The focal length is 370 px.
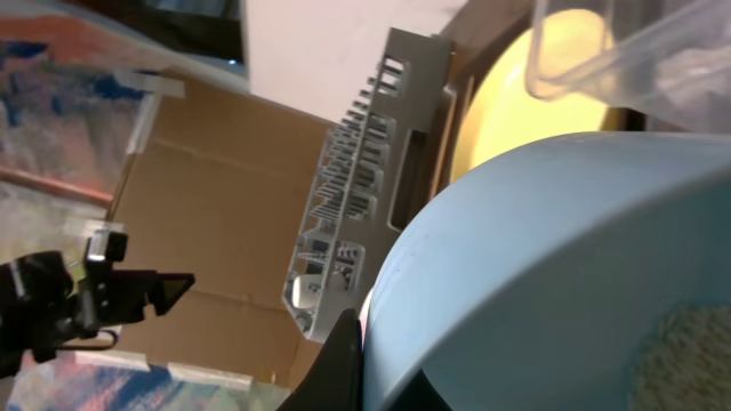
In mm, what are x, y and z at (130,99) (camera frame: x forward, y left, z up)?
(1072, 674, 303)

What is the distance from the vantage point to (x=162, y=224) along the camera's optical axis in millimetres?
1050

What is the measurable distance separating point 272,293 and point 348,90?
0.625 meters

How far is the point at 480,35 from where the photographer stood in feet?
1.563

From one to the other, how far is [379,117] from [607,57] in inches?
16.24

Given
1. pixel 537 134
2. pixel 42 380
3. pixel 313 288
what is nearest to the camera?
pixel 537 134

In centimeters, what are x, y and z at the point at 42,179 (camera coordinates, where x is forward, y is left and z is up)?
(100.6, 87.6, 6.6)

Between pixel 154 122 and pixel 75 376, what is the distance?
2.416 ft

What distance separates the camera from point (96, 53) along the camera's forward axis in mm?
1067

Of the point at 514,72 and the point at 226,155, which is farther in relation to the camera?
the point at 226,155

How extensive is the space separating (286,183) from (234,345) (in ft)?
1.632

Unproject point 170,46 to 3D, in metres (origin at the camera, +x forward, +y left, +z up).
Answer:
(1.092, 0.568, 0.468)

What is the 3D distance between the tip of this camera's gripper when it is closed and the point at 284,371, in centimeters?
112.8

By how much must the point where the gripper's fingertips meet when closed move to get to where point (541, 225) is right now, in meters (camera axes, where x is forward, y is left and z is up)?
(-0.036, -0.029, 0.031)

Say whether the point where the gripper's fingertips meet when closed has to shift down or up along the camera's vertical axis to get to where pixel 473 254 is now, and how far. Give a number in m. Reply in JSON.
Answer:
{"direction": "up", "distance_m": 0.026}

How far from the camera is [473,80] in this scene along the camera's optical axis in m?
0.440

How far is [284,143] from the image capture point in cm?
115.2

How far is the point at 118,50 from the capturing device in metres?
1.080

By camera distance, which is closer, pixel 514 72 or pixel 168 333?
pixel 514 72

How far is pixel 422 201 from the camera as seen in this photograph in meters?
0.489

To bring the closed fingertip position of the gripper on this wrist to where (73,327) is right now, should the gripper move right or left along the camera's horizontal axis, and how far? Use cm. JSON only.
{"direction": "left", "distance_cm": 38.1}

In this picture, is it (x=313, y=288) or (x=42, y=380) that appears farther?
(x=42, y=380)

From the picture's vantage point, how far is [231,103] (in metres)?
1.127

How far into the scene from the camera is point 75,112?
104.0cm

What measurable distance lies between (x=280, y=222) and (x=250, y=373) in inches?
17.71

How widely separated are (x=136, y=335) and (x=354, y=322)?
3.796 ft

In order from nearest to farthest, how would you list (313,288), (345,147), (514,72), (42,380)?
1. (514,72)
2. (313,288)
3. (345,147)
4. (42,380)
